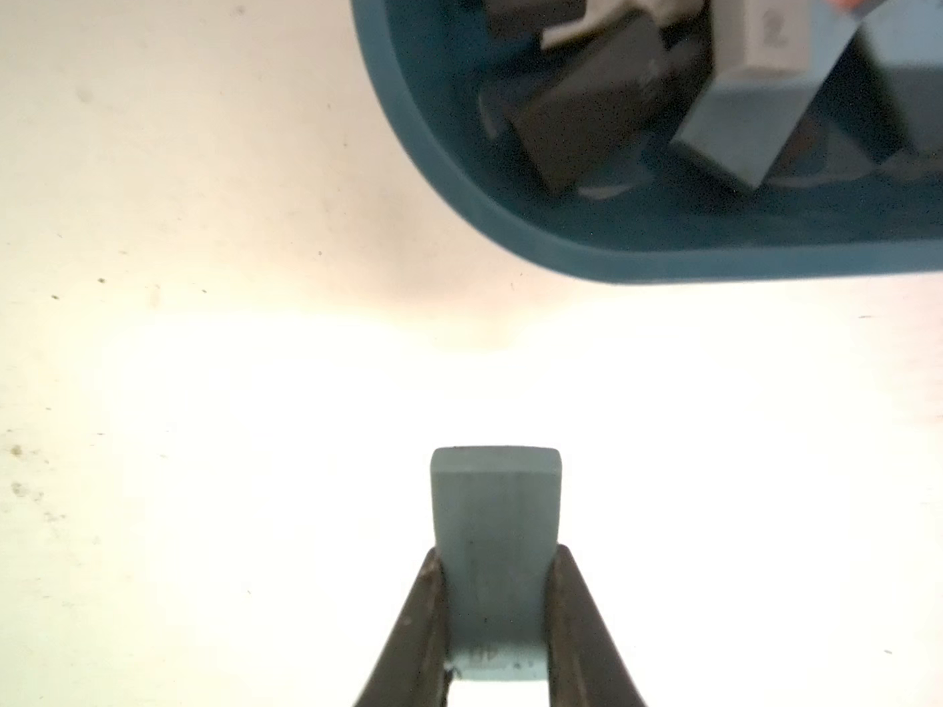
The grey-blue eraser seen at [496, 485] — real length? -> Roughly 4.4cm
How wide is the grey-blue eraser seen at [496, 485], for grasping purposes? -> Roughly 2.1cm
